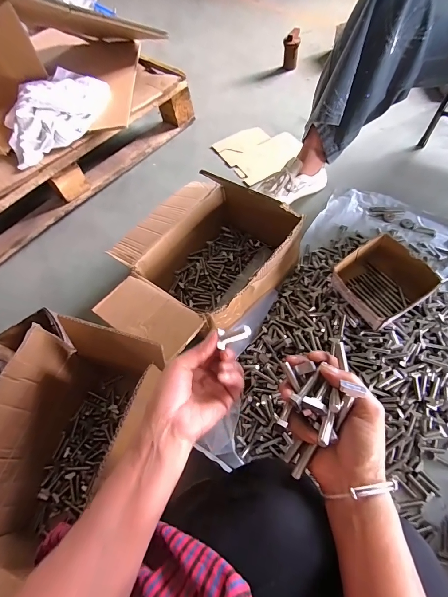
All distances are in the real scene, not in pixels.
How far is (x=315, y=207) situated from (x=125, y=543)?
91.6 cm

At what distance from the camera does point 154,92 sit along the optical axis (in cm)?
103.0

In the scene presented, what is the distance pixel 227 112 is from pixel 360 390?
1287 mm

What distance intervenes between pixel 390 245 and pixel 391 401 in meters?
0.314

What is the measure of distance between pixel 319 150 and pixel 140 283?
1.982 feet

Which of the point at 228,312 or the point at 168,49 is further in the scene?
the point at 168,49

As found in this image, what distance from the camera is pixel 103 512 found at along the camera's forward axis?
255 millimetres

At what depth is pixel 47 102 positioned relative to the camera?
2.960 ft

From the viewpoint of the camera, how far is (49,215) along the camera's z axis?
1.017 m

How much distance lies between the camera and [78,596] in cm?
23.1

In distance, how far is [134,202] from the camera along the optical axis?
1111 millimetres

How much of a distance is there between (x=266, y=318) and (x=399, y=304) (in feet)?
0.912

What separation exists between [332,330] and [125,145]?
996mm

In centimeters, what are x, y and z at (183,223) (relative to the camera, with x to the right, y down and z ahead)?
(-9.9, -18.5, 75.4)

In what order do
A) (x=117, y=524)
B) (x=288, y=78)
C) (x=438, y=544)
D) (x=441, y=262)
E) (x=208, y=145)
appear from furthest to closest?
(x=288, y=78)
(x=208, y=145)
(x=441, y=262)
(x=438, y=544)
(x=117, y=524)

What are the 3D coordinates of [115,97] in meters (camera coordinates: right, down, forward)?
(-0.357, -0.659, 1.001)

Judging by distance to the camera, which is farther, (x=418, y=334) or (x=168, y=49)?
(x=168, y=49)

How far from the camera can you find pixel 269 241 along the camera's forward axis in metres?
0.874

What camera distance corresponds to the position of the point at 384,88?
0.696 meters

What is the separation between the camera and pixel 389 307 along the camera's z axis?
0.624m

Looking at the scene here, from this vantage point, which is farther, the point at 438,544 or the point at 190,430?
the point at 438,544

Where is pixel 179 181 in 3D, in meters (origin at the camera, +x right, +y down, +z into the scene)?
(-0.163, -0.429, 1.116)

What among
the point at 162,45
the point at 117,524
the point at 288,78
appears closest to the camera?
the point at 117,524
